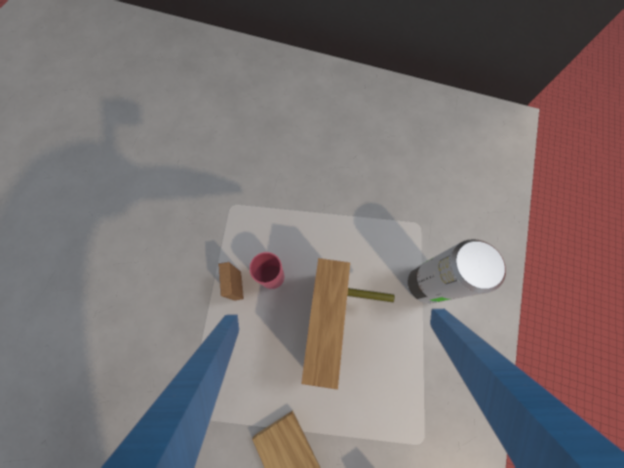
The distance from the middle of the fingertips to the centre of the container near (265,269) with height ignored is 89 mm.
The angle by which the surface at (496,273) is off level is 0°.
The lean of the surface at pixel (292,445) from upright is 90°.
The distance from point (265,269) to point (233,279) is 61 mm.
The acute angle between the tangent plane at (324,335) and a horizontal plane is 0°.
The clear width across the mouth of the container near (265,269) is 35 mm.
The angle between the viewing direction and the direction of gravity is 18°.
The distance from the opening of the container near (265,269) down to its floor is 64 mm.
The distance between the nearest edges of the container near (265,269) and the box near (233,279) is 23 mm.
